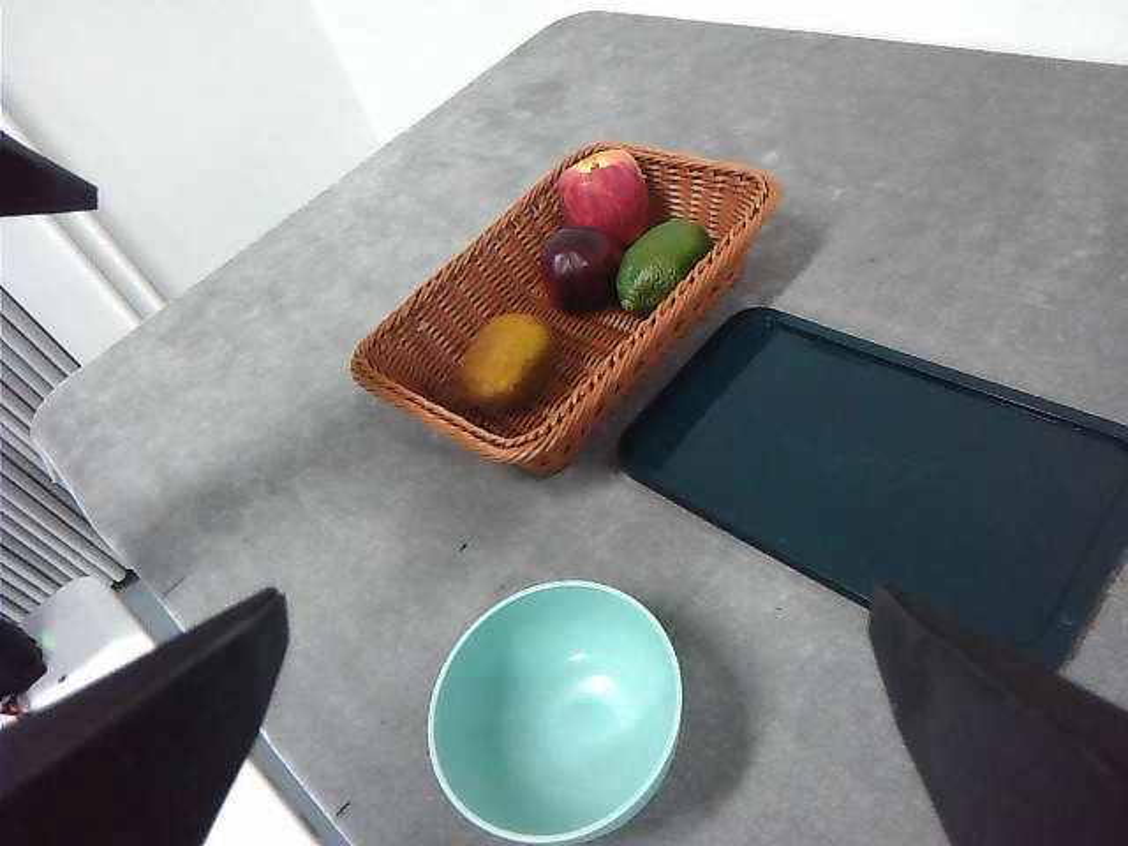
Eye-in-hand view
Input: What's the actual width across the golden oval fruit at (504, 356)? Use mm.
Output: 65
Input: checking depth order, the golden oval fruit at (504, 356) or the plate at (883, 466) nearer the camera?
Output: plate
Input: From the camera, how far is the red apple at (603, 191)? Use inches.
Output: 23.3
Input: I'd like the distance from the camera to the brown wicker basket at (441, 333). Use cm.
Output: 59.9
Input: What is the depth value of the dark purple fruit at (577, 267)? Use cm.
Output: 56.3
